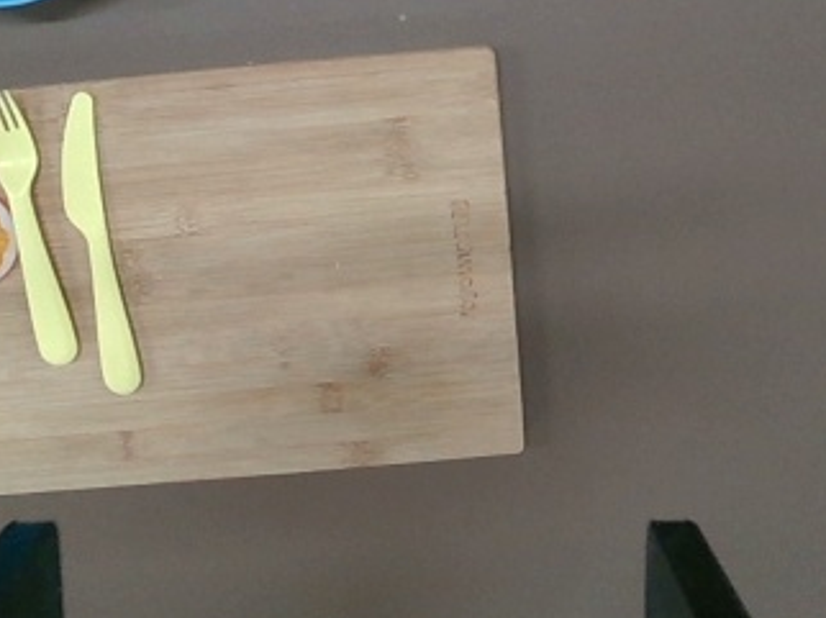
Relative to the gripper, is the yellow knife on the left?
yes
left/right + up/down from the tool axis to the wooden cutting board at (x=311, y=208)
left: 50 mm / up: 4 mm
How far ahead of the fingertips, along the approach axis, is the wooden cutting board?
about 396 mm
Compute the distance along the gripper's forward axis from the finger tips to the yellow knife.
about 393 mm
